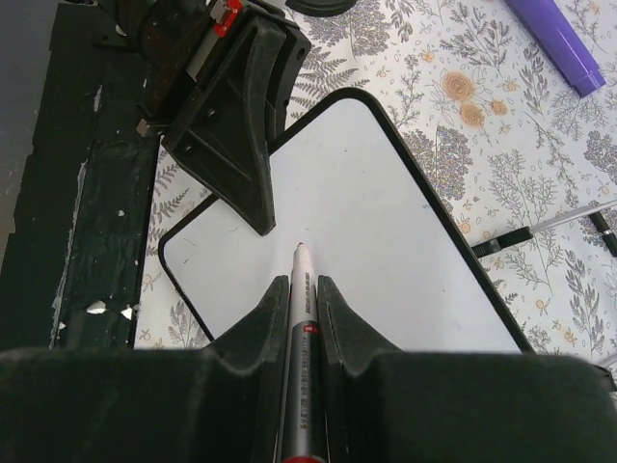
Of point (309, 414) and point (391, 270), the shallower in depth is point (309, 414).
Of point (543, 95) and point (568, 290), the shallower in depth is point (568, 290).
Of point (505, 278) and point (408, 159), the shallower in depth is point (408, 159).
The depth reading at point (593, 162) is 446 mm.
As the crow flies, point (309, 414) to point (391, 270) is 144 mm.
